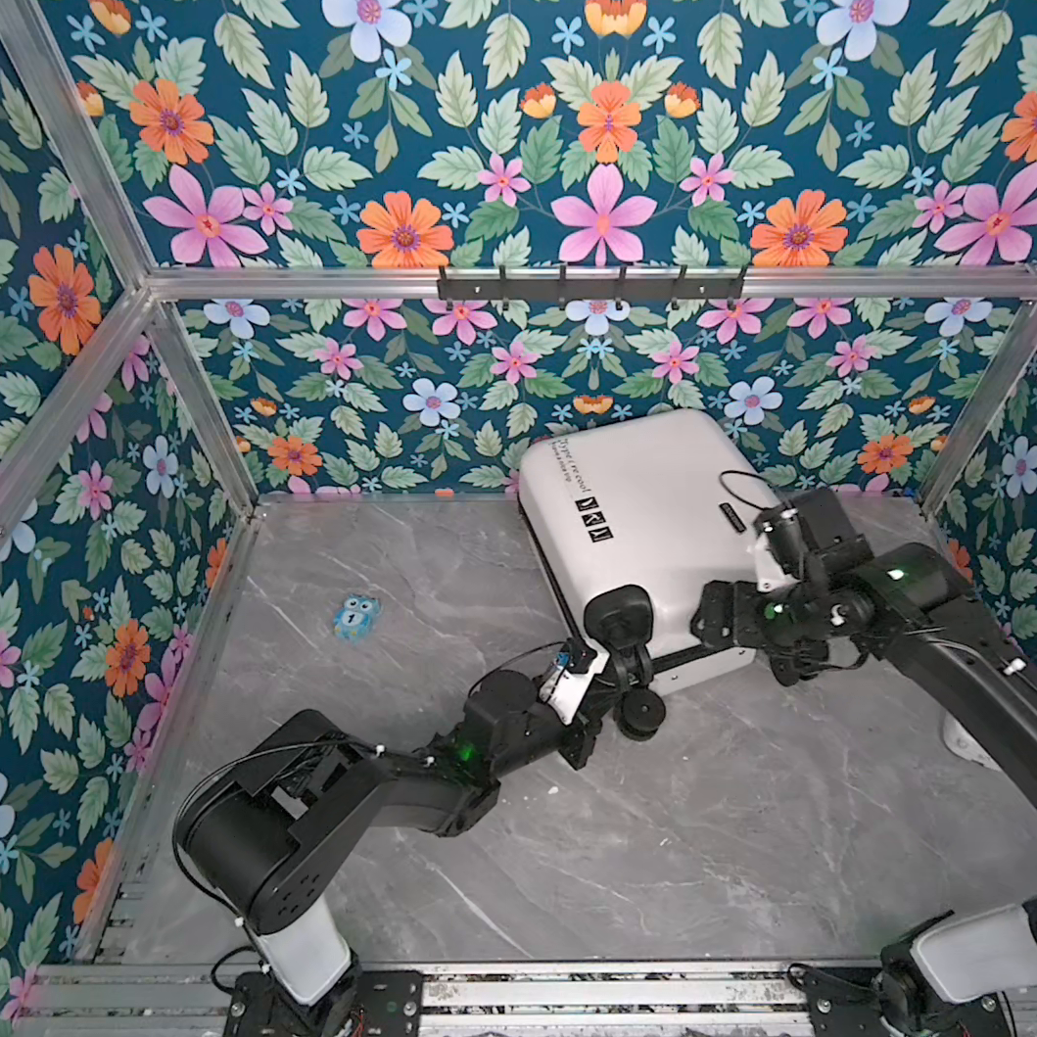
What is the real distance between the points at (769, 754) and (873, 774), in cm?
13.1
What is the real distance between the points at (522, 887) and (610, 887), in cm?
10.2
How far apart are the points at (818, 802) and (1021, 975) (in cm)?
36.2
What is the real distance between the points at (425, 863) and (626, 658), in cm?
34.3
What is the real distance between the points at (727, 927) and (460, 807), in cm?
35.9
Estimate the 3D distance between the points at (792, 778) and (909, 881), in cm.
16.7
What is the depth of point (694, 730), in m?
0.964
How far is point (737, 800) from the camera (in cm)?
89.8
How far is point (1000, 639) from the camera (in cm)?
49.7
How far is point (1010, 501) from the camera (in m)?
1.064
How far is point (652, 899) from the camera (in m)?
0.827
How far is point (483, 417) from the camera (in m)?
1.141
